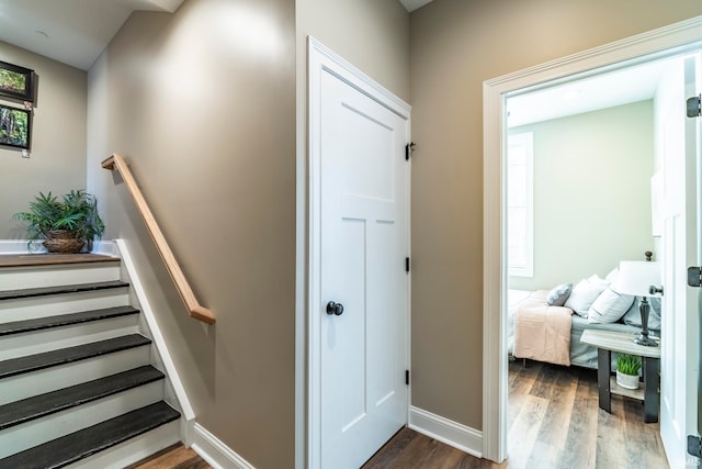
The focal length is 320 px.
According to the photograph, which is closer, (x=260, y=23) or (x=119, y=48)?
(x=260, y=23)

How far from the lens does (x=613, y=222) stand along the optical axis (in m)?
3.83

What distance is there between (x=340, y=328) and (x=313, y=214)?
23.3 inches

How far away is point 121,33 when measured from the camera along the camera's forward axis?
272cm

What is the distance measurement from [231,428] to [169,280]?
1.02 metres

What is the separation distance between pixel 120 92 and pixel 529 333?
14.1 ft

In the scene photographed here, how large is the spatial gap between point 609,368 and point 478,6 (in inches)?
104

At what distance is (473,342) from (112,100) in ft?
11.7

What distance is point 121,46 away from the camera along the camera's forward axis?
2.71 metres

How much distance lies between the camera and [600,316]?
281 cm

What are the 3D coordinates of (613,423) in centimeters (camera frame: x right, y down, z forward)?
(178, 128, 215)

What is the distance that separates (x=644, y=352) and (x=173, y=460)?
121 inches

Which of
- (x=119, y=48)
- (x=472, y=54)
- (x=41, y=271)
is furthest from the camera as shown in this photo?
(x=119, y=48)

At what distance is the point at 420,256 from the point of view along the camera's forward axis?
2041 millimetres

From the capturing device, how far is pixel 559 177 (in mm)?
4195

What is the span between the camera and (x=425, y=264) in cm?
202

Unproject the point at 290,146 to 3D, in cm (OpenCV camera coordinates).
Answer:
(-26, -37, 134)

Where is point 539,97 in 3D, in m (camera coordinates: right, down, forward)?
(2.12, -1.54, 3.56)

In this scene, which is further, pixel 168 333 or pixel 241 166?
pixel 168 333

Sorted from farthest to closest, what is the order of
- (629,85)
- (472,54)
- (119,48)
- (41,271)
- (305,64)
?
(629,85) > (119,48) > (41,271) > (472,54) > (305,64)

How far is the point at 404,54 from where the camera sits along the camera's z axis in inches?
80.1

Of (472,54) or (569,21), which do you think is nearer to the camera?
(569,21)

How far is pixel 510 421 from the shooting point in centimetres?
216
